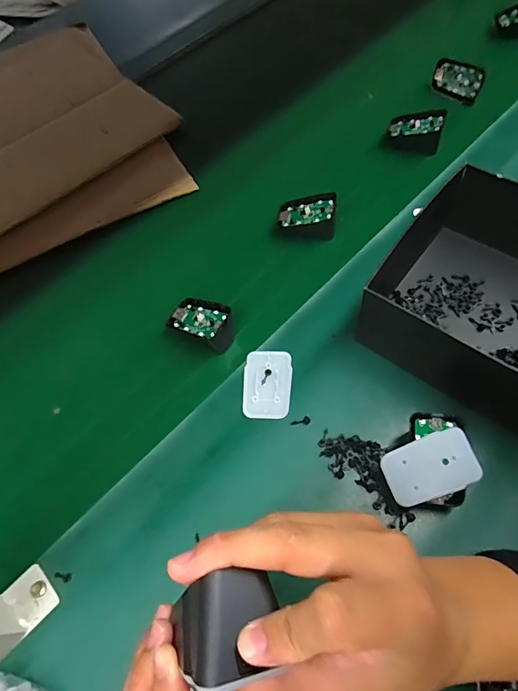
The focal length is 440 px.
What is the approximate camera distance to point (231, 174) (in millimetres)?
573

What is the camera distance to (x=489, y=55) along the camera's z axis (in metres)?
0.673

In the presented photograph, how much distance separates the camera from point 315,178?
0.547 m

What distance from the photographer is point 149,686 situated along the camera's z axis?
185 mm

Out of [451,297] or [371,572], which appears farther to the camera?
[451,297]

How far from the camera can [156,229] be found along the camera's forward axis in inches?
20.92

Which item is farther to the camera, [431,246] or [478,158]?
[478,158]

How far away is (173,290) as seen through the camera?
1.597 feet

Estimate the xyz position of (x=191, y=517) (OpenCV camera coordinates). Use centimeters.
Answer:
(-5.6, 14.3, 36.2)

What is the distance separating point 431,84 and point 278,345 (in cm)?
47.6

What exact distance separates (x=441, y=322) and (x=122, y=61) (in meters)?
0.675

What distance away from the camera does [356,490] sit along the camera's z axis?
36.4 centimetres

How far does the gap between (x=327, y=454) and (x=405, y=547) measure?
7.22 inches

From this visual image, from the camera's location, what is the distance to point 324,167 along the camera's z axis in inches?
21.82

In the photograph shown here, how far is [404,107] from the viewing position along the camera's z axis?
0.594m

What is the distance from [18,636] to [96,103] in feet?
2.108

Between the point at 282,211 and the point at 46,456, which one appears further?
the point at 282,211

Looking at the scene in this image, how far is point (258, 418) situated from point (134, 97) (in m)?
0.515

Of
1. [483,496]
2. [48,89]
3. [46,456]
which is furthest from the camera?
[48,89]

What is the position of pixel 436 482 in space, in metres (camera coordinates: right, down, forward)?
(0.136, 0.105, 0.334)

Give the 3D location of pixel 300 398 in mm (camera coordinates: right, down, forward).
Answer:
(39, 49, 404)

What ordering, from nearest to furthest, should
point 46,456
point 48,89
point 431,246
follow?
1. point 46,456
2. point 431,246
3. point 48,89

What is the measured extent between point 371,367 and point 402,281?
10.5cm
